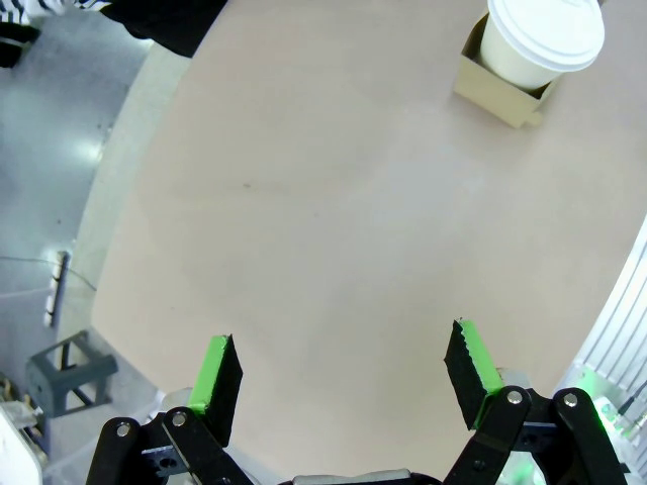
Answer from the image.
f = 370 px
(1) How far does the camera sit from point (77, 423)?
(A) 1.899 meters (B) 20.155 meters (C) 4.173 meters (D) 9.171 meters
Solution: A
(2) From this vantage point, how far off is point (237, 348)?
(A) 0.715 meters (B) 1.155 meters (C) 0.442 meters
Solution: C
(3) How much farther from the camera is point (157, 261) than point (536, 115)?
(A) 0.139 meters (B) 0.669 meters (C) 1.471 meters (D) 0.304 meters
Solution: A
(4) Does point (496, 189) or point (161, 206) sit farther from the camera?
(A) point (496, 189) (B) point (161, 206)
Solution: B
